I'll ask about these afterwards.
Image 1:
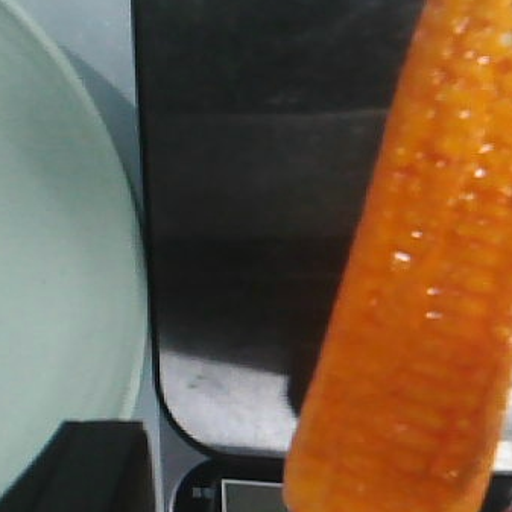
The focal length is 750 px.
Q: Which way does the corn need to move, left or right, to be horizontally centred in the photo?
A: Left
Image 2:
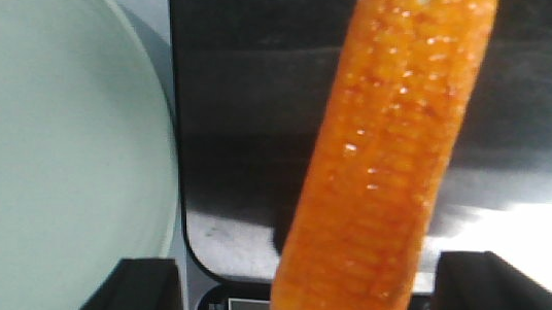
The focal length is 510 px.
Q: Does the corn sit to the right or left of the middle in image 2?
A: Right
